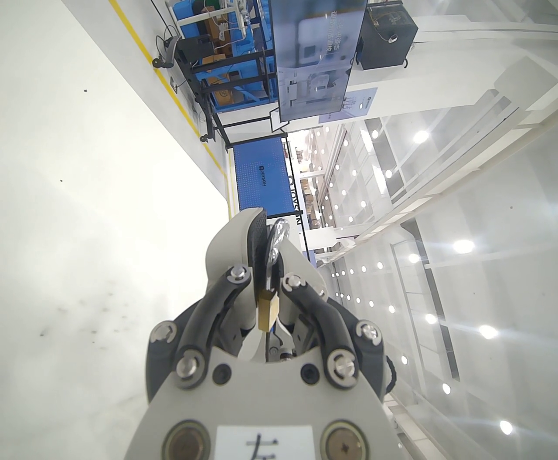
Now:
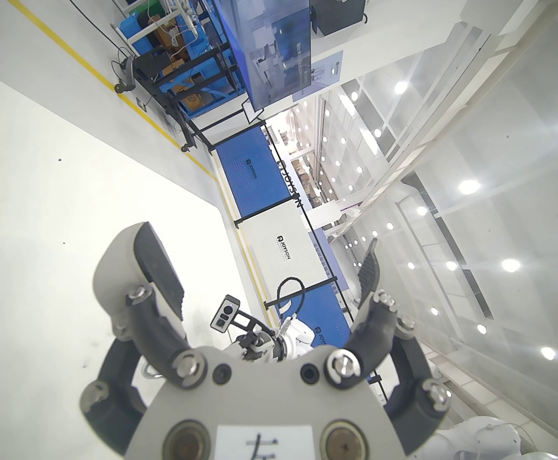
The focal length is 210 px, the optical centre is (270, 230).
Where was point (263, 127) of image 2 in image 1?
[284, 139]
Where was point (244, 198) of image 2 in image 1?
[248, 202]
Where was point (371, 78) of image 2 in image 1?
[395, 121]
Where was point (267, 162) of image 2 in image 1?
[278, 173]
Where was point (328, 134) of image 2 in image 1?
[342, 163]
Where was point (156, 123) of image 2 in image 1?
[183, 106]
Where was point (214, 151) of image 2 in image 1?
[231, 149]
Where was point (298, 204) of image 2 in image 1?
[298, 222]
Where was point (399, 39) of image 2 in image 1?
[432, 91]
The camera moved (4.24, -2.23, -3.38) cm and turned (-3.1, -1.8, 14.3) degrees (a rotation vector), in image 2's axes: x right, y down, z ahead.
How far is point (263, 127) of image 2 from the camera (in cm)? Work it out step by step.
In image 1: (284, 139)
Lens distortion: small
Without the rotation = (284, 139) rotated by (3.1, 1.8, -14.3) degrees = (266, 124)
Disparity in x = 266 - 263 = 3 px, too small to triangulate
Depth by eye ≈ 365.8 cm
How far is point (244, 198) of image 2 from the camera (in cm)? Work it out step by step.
In image 1: (248, 202)
Lens distortion: small
Without the rotation = (248, 202) rotated by (3.1, 1.8, -14.3) degrees = (247, 196)
Disparity in x = 247 - 244 = 3 px, too small to triangulate
Depth by eye ≈ 341.1 cm
